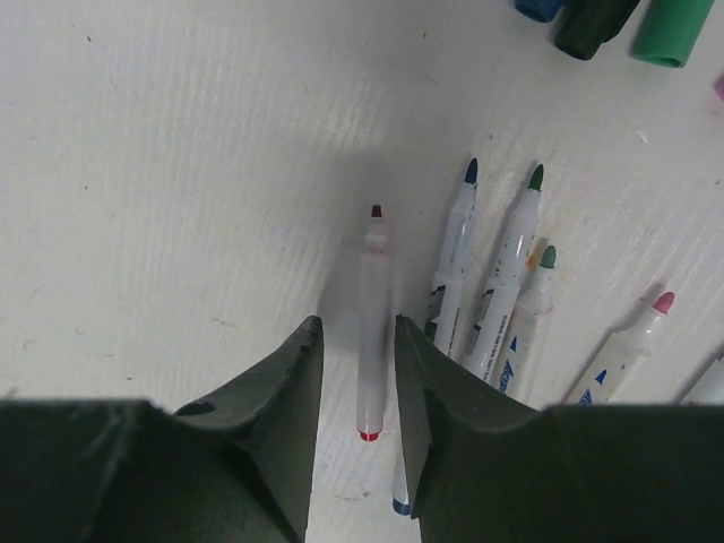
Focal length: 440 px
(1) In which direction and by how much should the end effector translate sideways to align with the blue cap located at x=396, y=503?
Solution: Right by 15 mm
